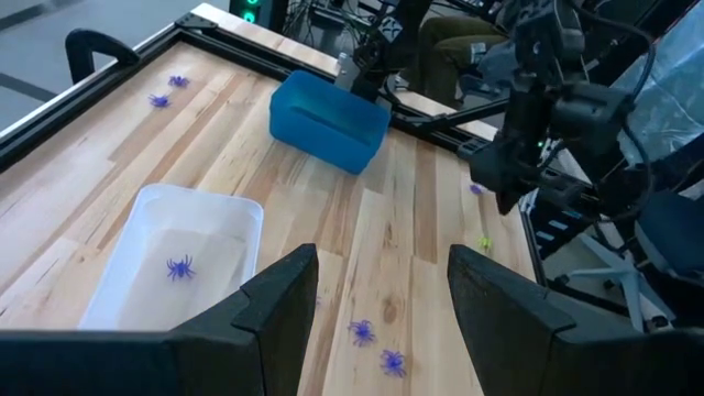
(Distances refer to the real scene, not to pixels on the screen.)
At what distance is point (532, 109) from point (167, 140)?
493 mm

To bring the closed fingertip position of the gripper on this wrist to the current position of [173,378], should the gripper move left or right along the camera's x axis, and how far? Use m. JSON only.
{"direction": "left", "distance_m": 0.028}

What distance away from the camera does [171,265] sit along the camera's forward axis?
15.29 inches

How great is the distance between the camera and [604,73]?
1.944 ft

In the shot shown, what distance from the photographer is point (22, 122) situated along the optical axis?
428mm

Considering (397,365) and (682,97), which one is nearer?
(397,365)

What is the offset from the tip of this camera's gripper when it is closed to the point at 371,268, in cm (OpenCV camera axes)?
(1.3, 7.3, 37.3)

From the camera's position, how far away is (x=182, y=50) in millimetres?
652

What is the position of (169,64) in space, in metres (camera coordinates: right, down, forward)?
(-0.319, -0.237, 0.613)

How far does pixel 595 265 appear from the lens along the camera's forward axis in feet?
6.585

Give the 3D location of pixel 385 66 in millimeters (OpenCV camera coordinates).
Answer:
(56, -241, 637)

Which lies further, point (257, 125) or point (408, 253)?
point (257, 125)

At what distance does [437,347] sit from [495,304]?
403 mm

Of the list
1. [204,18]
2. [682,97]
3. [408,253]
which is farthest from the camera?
[682,97]

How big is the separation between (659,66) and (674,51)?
10.2 cm

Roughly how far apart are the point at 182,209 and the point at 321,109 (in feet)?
1.085

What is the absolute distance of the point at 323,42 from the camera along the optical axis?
2.640 m

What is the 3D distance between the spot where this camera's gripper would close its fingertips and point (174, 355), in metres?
0.080

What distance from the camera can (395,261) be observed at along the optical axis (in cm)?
50.6

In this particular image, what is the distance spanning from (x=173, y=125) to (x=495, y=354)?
55.6 cm

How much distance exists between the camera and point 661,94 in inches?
85.07

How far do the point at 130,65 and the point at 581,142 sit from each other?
649 mm

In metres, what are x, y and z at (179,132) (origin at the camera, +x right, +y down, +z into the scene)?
(-0.256, -0.101, 0.521)

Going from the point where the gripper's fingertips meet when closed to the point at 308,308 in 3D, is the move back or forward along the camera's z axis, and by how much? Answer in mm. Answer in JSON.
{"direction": "back", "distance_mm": 18}

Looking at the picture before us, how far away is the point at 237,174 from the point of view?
508mm

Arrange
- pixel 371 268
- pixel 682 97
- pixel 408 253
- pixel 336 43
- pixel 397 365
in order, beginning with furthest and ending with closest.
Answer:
pixel 336 43
pixel 682 97
pixel 408 253
pixel 371 268
pixel 397 365

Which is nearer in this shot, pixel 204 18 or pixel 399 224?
pixel 399 224
